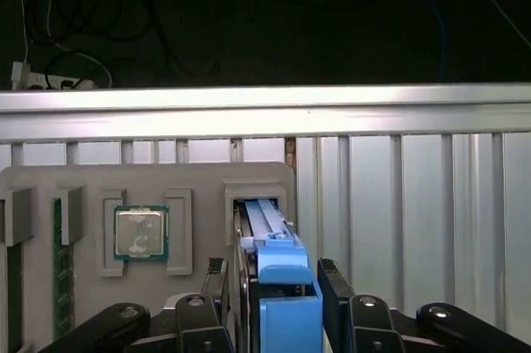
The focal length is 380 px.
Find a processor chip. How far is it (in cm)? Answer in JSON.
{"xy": [142, 232], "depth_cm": 25.6}
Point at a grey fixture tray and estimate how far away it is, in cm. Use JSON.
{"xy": [42, 181], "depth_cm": 26.5}
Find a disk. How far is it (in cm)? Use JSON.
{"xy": [262, 223], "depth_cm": 17.8}
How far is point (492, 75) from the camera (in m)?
1.13
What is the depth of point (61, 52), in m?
1.10
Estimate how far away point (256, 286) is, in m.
0.12
